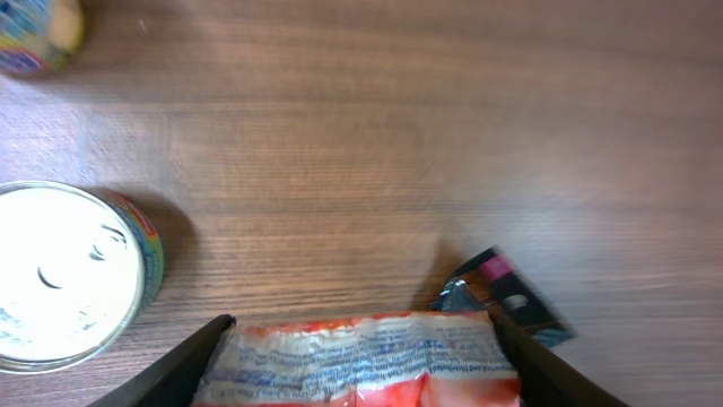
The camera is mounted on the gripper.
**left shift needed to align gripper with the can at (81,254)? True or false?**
true

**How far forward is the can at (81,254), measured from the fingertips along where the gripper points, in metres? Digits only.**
0.049

